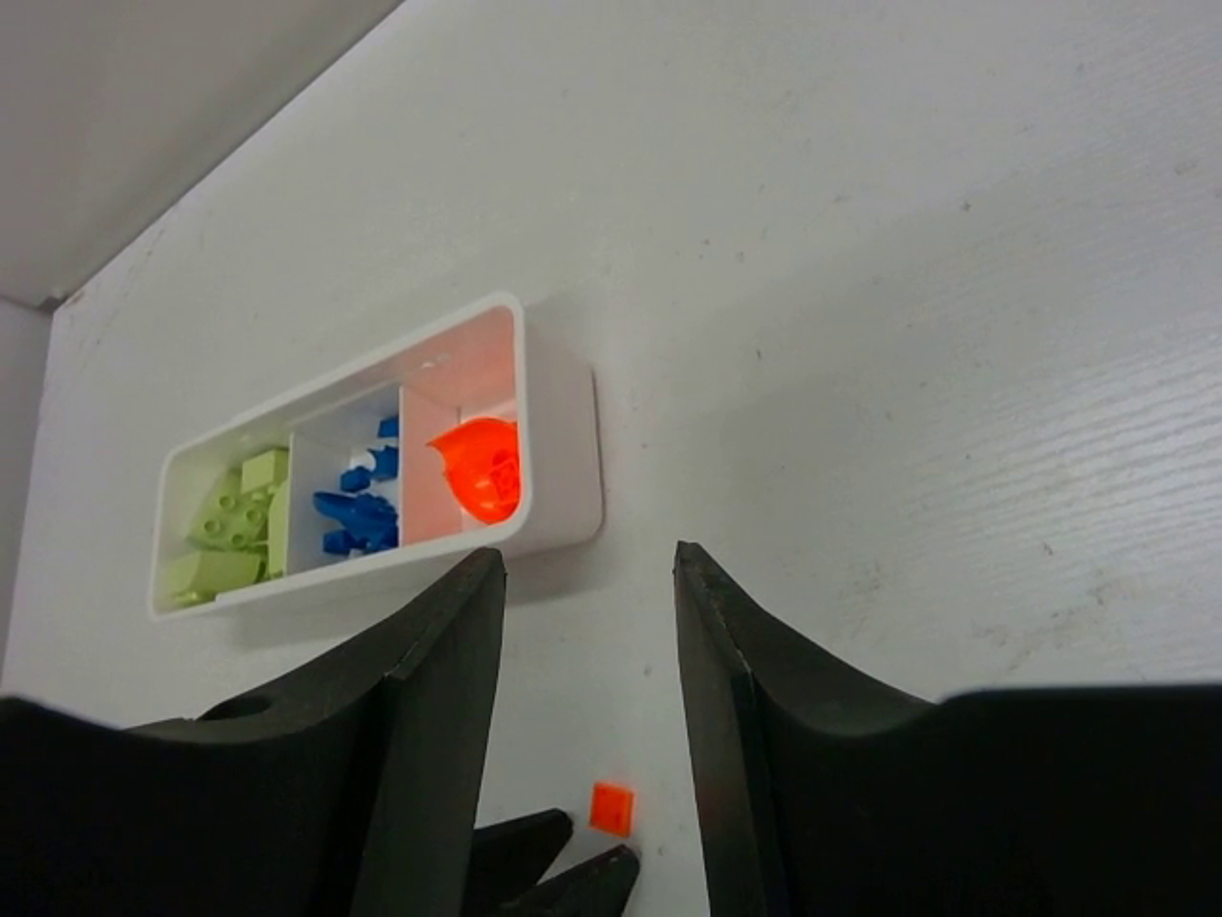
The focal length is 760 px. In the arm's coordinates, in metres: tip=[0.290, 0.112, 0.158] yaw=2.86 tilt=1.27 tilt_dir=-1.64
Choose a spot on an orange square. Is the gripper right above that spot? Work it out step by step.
Orange square: at (613, 801)
Going straight down, the gripper lands at: (834, 624)
Offset right in the picture ~ -0.093 m
Offset up in the picture ~ -0.059 m
Picture right, in the arm's axes = (cos(yaw), sin(yaw)) = (cos(2.86), sin(2.86)) = (-0.961, 0.278)
Picture up, in the arm's axes = (-sin(yaw), cos(yaw)) = (-0.278, -0.961)
Move = offset right * picture right + offset up * picture up = -0.093 * (-0.961, 0.278) + (-0.059) * (-0.278, -0.961) = (0.106, 0.031) m
New position = tip + move = (0.290, 0.112) + (0.106, 0.031) = (0.396, 0.143) m
Distance to move = sqrt(0.106**2 + 0.031**2) = 0.110 m
Lined up (within 0.02 m)? 0.110 >= 0.02, so no
